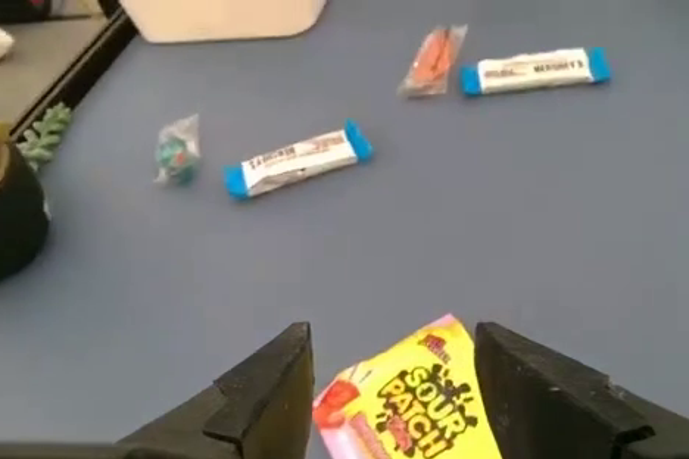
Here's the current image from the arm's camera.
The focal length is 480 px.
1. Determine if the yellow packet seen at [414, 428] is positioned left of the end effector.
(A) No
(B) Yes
A
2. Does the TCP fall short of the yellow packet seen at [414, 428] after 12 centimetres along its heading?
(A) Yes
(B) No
B
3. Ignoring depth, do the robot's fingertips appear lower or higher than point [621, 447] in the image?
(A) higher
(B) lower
A
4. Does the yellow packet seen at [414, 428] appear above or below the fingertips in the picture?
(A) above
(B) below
B
